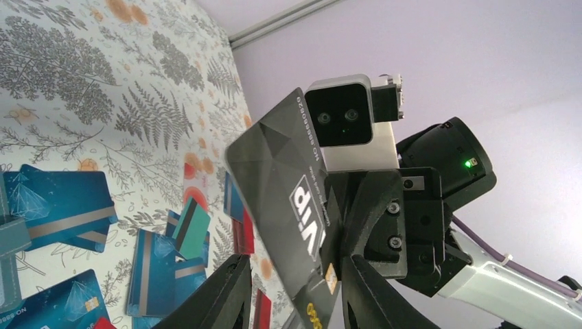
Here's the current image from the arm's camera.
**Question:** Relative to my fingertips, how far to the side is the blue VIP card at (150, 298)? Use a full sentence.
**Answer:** Relative to the jaws, the side-to-side position of the blue VIP card at (150, 298) is 15.1cm to the left.

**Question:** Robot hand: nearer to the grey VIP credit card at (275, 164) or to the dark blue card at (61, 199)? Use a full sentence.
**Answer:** Among the grey VIP credit card at (275, 164) and the dark blue card at (61, 199), the end effector's fingertips are closer to the grey VIP credit card.

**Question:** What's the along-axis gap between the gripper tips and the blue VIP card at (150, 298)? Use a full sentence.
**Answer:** The axial distance from the jaws to the blue VIP card at (150, 298) is 14.4cm.

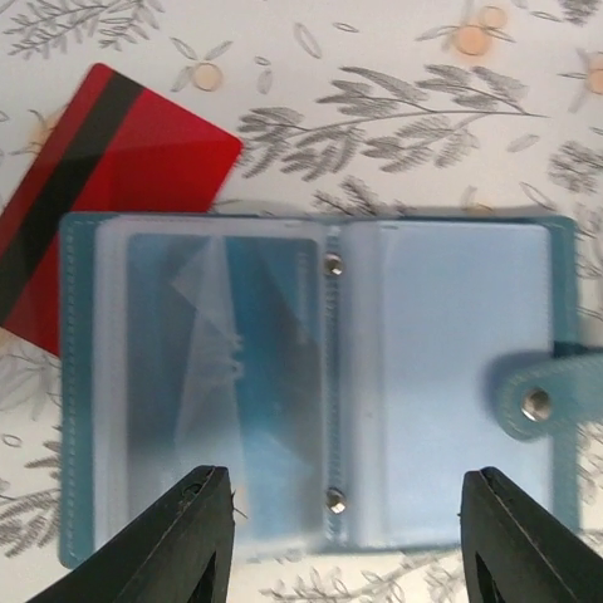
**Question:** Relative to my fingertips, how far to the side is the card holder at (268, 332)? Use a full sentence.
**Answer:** Relative to the jaws, the side-to-side position of the card holder at (268, 332) is 2.3cm to the left.

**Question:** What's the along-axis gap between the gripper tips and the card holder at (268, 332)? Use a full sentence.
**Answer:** The axial distance from the jaws to the card holder at (268, 332) is 6.8cm.

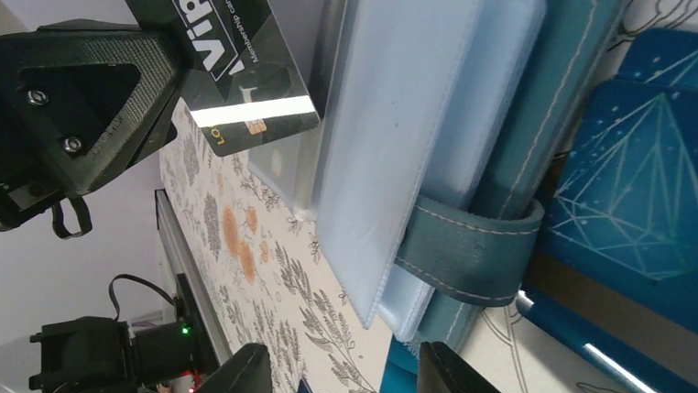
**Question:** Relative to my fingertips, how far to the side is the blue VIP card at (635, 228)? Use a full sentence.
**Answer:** Relative to the jaws, the side-to-side position of the blue VIP card at (635, 228) is 5.2cm to the right.

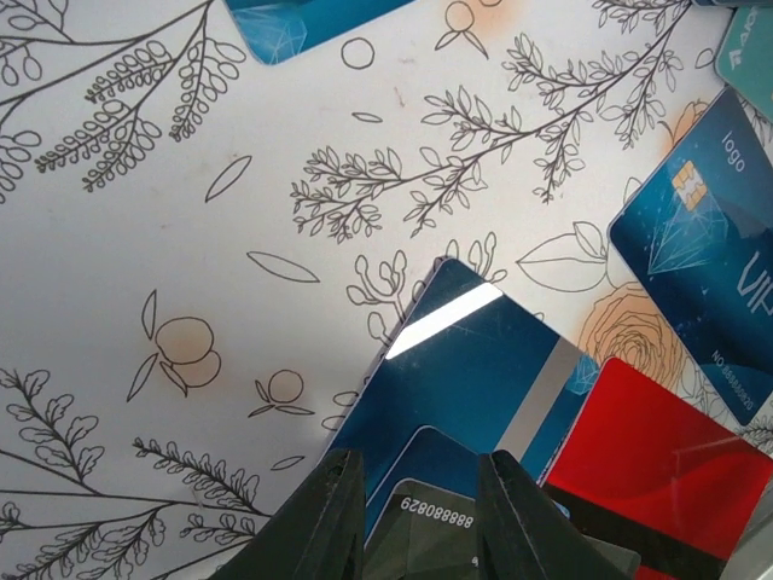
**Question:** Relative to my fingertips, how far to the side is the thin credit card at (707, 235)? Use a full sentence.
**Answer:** Relative to the jaws, the side-to-side position of the thin credit card at (707, 235) is 7.6cm to the right.

